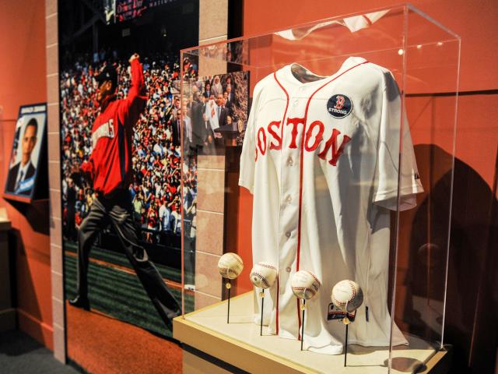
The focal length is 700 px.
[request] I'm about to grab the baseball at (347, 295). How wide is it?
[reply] 7 cm
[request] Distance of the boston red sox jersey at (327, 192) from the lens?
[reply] 170 cm
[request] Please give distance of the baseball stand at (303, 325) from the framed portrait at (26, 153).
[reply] 208 cm
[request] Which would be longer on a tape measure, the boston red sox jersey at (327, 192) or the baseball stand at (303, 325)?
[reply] The boston red sox jersey
